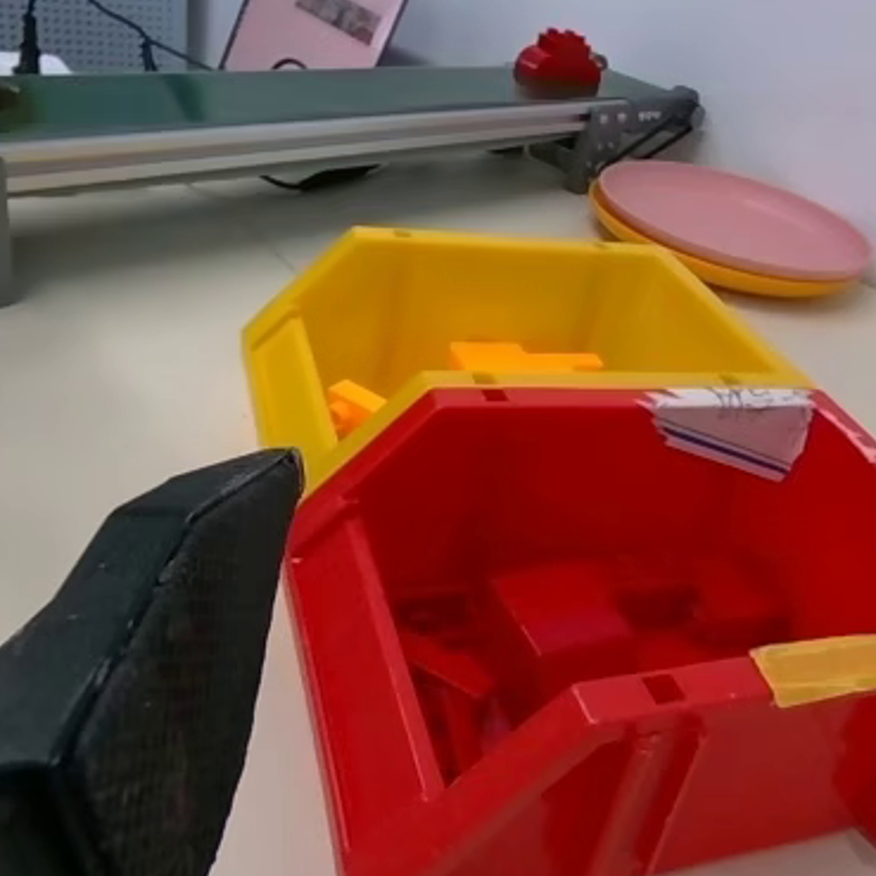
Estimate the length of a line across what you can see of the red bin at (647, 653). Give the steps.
Physical span ≈ 12.7 cm
Edge pixels: (599, 391), (687, 865)
Span in the image = sqrt((687 - 599)^2 + (865 - 391)^2) = 482 px
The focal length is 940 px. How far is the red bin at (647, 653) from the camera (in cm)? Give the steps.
Distance = focal length * physical span / span in the image = 940 * 12.7 / 482 = 24.8 cm
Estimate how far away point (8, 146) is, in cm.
38.5
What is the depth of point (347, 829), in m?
0.192
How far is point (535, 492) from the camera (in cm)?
28.1
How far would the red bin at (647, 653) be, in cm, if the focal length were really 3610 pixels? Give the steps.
Distance = focal length * physical span / span in the image = 3610 * 12.7 / 482 = 95.1 cm
